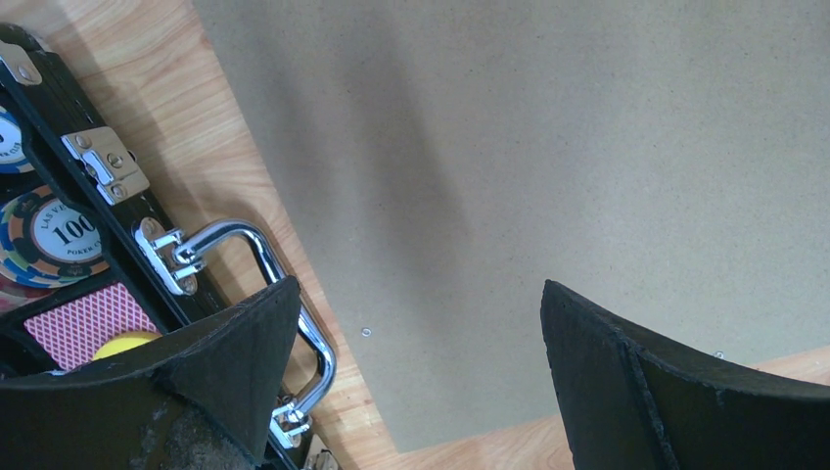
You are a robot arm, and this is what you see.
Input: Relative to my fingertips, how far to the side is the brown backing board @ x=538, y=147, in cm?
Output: right by 5.3
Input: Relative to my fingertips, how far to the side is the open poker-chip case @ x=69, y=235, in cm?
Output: left by 14.5
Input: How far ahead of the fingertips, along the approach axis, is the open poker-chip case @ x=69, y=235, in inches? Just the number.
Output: 1.1
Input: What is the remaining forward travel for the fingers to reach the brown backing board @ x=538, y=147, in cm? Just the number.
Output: 7.1
